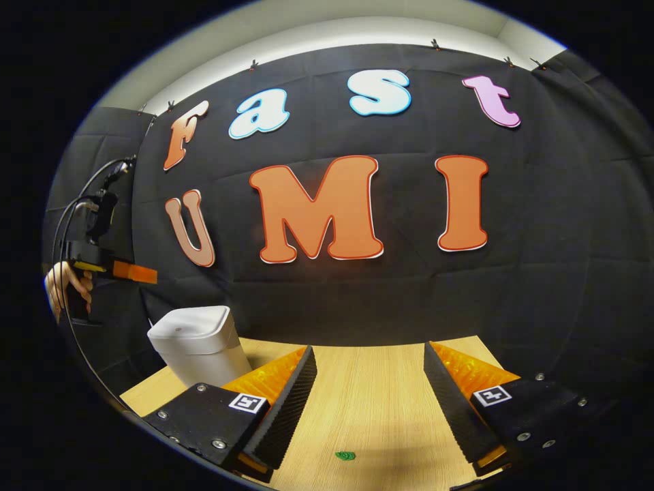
Operator: camera to the wooden table located at (366, 389) distance pls
Options: 467 mm | 258 mm
Robot: 467 mm
Operator: How far apart are the wooden table located at (366, 389) and the white garbage bin located at (199, 344) in real space, point to point?
Options: 220 mm | 435 mm
Robot: 435 mm
Operator: Tell me the distance from the camera to the white garbage bin located at (199, 344).
Options: 131 mm | 210 mm | 543 mm | 338 mm
Robot: 338 mm
